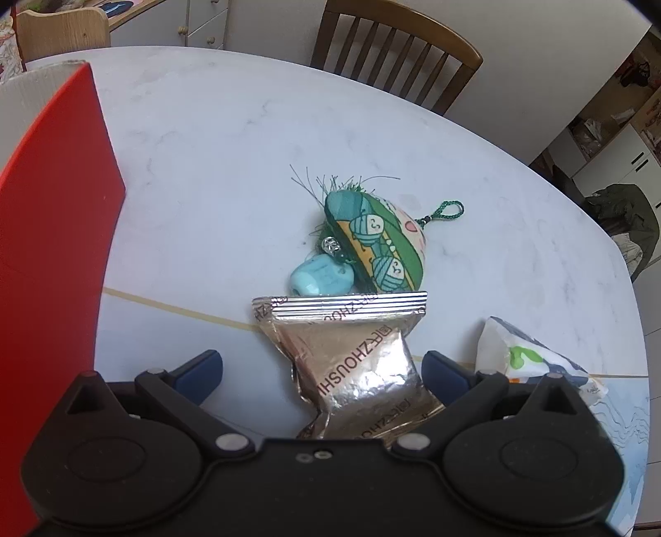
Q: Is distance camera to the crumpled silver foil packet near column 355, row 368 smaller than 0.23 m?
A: yes
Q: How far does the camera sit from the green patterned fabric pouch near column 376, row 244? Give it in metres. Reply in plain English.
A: The distance between the lens and the green patterned fabric pouch near column 376, row 244 is 0.166 m.
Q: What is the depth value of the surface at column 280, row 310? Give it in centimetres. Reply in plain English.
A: Relative to the camera, the surface at column 280, row 310 sits at a depth of 15.8 cm.
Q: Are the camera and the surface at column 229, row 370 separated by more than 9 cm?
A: yes
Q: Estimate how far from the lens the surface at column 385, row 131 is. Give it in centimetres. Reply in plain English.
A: The surface at column 385, row 131 has a depth from the camera of 27.6 cm.
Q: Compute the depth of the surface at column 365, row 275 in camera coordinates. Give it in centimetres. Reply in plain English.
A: The camera sees the surface at column 365, row 275 at a depth of 17.2 cm.
